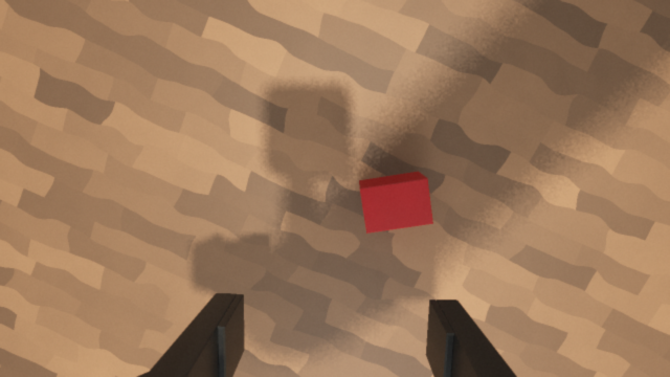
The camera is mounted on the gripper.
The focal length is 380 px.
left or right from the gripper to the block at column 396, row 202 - right
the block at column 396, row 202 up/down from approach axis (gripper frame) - up by 1.1 in
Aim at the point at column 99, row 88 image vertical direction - up
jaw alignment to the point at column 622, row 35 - right by 6.3 in; up by 4.8 in
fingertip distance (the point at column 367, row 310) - 4.8 in
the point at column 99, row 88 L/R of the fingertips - left
